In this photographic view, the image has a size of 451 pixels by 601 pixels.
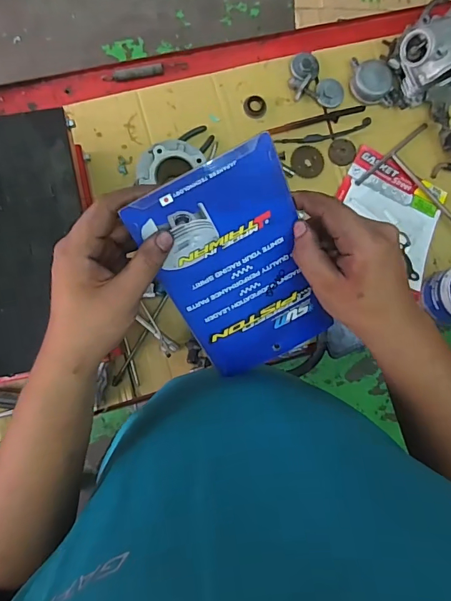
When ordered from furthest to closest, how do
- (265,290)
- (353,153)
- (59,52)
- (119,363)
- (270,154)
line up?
(59,52) > (353,153) > (119,363) > (265,290) > (270,154)

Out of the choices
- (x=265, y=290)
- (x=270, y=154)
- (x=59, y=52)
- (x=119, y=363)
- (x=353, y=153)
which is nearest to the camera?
(x=270, y=154)

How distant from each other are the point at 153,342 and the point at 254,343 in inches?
14.16

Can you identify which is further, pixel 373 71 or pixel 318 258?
pixel 373 71

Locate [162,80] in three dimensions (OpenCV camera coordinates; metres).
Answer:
(-0.115, -0.399, 0.770)

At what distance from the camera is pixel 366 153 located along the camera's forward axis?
0.799 m

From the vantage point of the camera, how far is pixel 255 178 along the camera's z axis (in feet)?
1.059

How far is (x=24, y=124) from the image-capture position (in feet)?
1.908

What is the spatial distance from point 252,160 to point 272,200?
3.6cm

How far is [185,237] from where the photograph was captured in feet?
1.086

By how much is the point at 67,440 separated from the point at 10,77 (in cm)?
151.7

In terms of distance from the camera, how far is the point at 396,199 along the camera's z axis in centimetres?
79.8

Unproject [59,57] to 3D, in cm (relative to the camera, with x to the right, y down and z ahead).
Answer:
(-57.0, -83.3, 145.0)

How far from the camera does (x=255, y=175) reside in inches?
12.67

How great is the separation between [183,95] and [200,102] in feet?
0.104

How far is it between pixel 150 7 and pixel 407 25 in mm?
1066

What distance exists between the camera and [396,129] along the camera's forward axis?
0.808m

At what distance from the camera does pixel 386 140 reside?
31.67 inches

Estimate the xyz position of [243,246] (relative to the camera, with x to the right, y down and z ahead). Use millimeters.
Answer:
(15, -45, 350)

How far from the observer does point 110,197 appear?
303mm

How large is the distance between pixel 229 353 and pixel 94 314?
5.62 inches

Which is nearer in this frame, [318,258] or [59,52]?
[318,258]

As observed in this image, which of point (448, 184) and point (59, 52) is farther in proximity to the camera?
point (59, 52)
